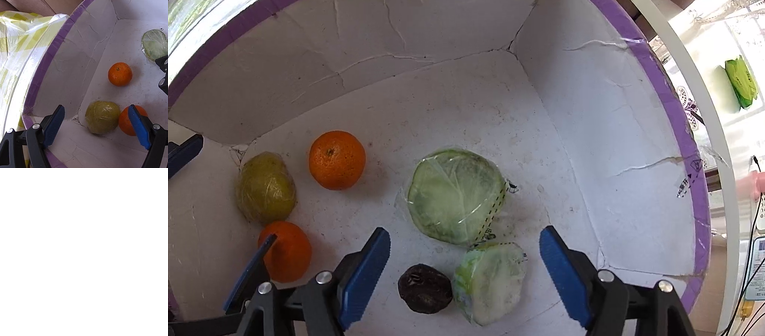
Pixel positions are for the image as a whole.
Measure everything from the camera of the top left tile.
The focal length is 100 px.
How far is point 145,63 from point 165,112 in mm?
97

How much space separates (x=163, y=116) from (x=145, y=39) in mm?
130

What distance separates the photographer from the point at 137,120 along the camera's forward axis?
3.01 inches

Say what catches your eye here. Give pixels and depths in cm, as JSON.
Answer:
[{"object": "larger wrapped cabbage", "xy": [156, 46], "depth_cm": 11.9}, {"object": "wrapped yellow-green fruit", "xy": [103, 119], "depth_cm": 13.5}]

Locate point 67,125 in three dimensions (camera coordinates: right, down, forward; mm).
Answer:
(-28, 66, 150)

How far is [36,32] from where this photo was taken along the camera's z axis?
0.637 feet

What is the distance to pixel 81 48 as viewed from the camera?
0.533 feet

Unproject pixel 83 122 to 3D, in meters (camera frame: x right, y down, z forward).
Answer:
(-0.003, 0.072, 0.179)

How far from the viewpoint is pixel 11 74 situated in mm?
173

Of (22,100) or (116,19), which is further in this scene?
(116,19)

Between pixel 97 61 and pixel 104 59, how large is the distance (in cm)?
1.6

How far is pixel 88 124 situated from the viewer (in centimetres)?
14.7

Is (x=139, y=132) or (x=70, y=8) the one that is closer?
(x=139, y=132)

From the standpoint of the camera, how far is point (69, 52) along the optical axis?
14.3cm

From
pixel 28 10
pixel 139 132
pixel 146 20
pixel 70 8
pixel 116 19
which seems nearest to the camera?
pixel 139 132

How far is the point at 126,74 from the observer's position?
144 mm

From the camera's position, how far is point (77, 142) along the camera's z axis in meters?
0.111

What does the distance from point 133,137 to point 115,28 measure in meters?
0.249
